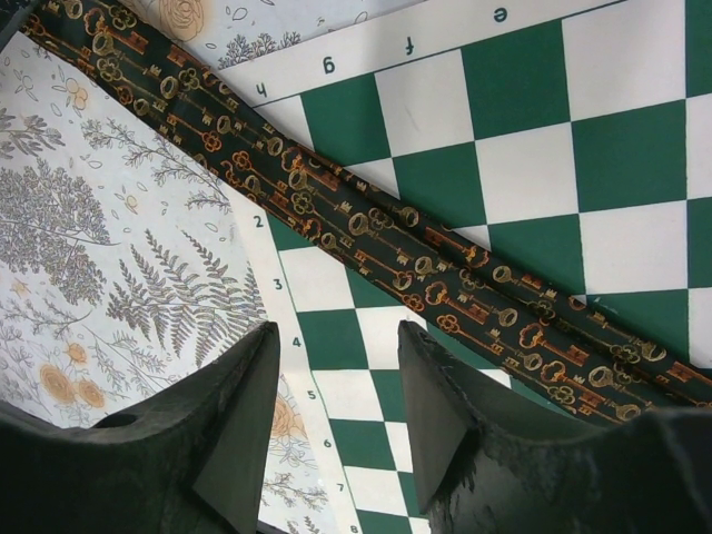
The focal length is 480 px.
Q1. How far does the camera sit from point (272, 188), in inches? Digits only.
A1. 9.2

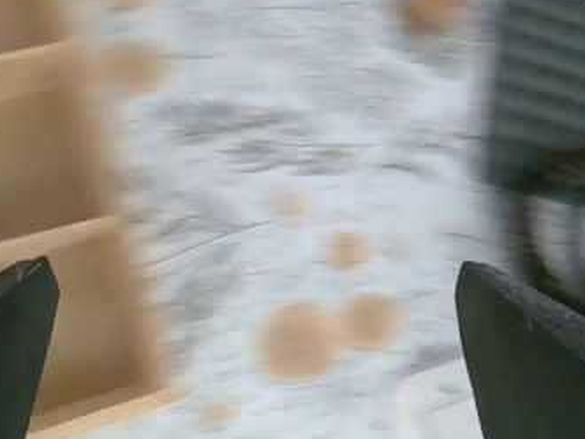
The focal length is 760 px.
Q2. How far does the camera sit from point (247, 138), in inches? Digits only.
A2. 15.3

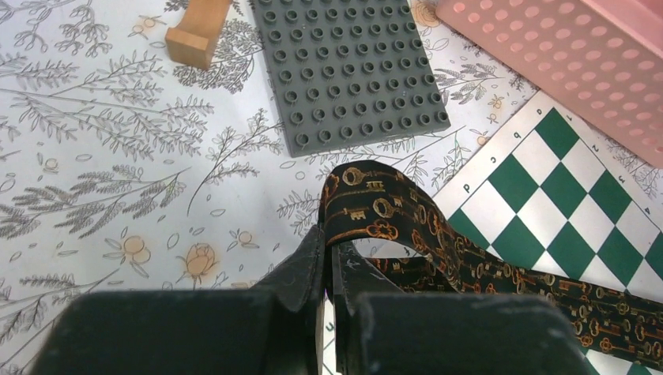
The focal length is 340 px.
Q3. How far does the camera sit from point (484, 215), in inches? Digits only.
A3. 10.3

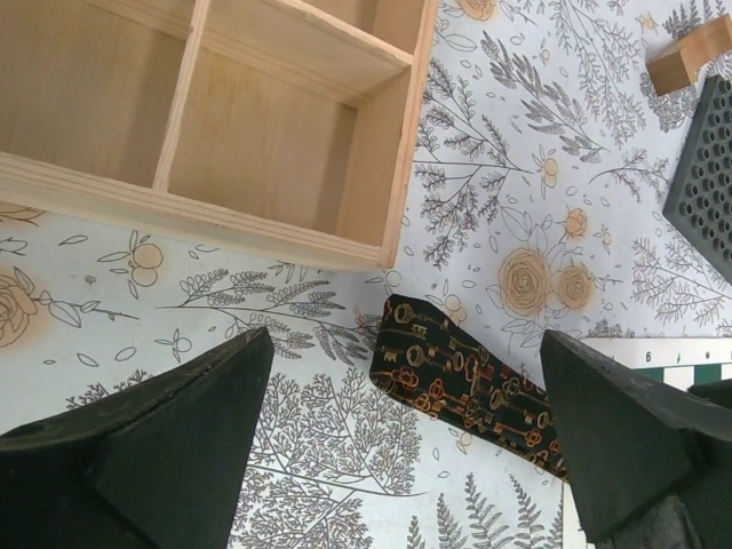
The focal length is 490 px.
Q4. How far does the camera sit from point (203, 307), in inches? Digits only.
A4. 8.0

